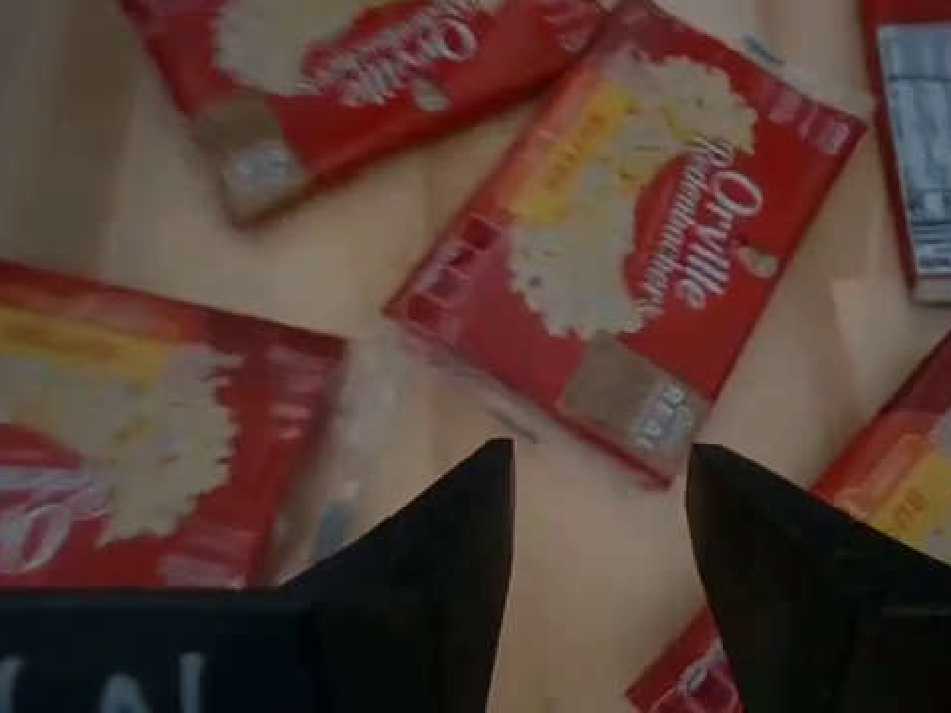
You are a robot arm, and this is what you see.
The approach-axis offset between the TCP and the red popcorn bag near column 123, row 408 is 7.3 centimetres.
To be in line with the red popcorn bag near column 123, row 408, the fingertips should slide 13.6 centimetres left.
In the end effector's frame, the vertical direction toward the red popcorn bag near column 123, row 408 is down.
